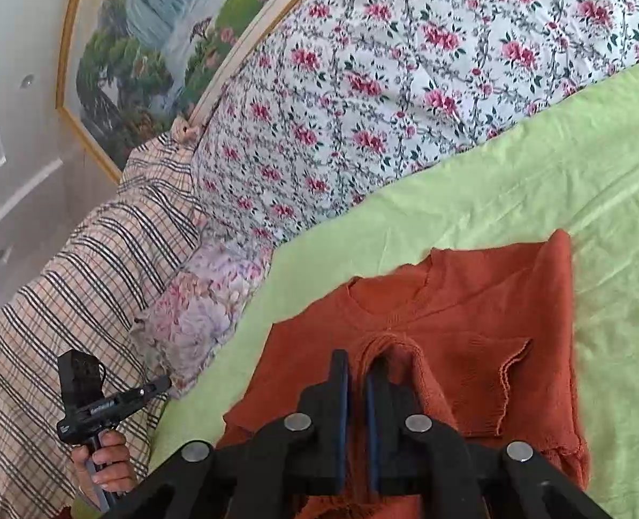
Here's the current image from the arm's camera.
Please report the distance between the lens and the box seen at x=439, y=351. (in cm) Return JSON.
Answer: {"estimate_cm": null}
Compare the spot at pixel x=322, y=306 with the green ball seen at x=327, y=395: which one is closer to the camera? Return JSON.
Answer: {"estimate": null}
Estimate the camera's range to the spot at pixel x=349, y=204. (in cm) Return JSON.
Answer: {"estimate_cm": 66.2}
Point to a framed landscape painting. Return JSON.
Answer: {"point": [153, 28]}
